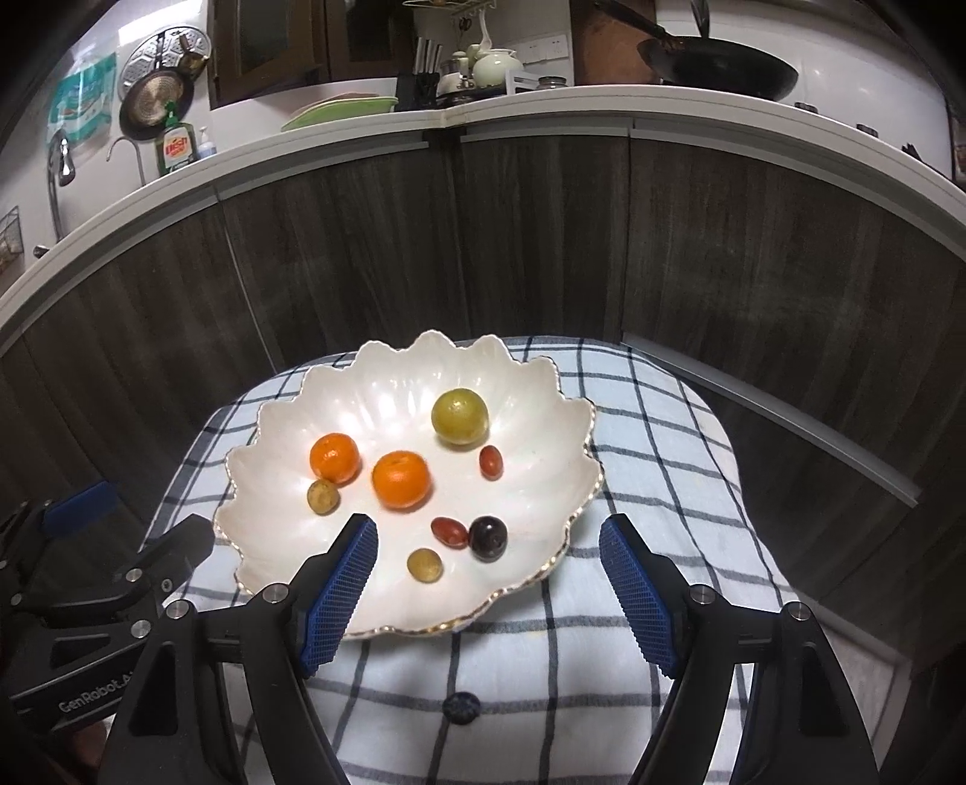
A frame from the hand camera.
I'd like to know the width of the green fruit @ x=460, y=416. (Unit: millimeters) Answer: Probably around 49 millimeters.
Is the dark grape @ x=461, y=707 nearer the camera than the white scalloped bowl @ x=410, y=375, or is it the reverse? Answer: The dark grape, I think.
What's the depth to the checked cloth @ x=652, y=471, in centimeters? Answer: Maybe 28.7 centimeters.
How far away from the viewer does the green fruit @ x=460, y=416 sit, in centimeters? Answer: Maybe 30.2 centimeters.
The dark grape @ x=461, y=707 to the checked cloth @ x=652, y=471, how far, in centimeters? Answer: Roughly 23.0 centimeters in a straight line.
